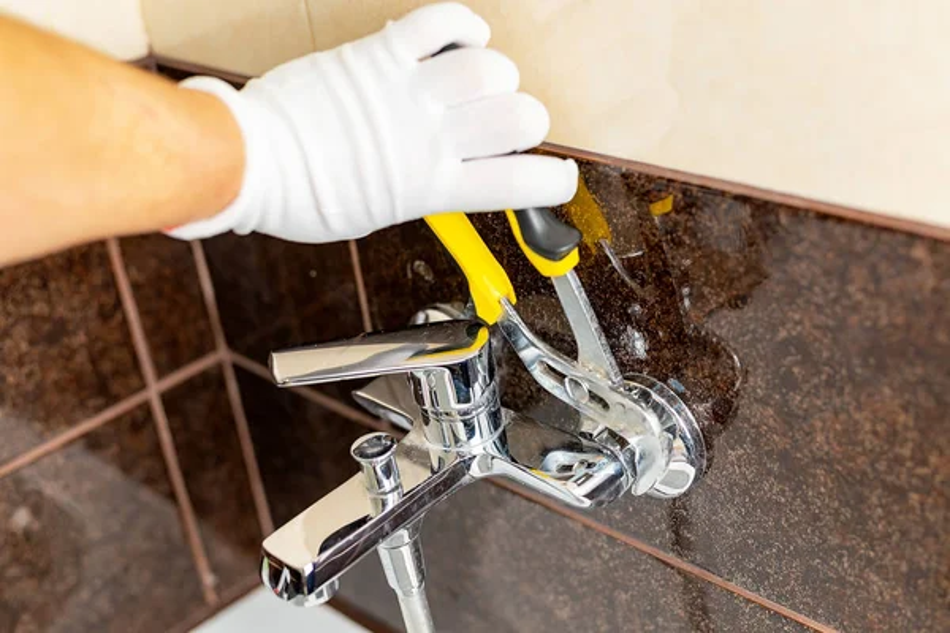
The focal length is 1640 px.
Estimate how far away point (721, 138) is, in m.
0.628
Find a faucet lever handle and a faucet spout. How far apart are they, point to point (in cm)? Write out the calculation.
Faucet lever handle: pixel (380, 353), depth ≈ 69.1 cm
Faucet spout: pixel (355, 523), depth ≈ 68.5 cm
Offset across the image ≈ 7.1 cm
Depth offset = 69.1 - 68.5 = 0.6 cm
Distance = √(offset across the image² + depth offset²) = √(7.1² + 0.6²) = 7.1 cm
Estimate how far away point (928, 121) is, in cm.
57.4
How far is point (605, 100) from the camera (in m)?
0.656
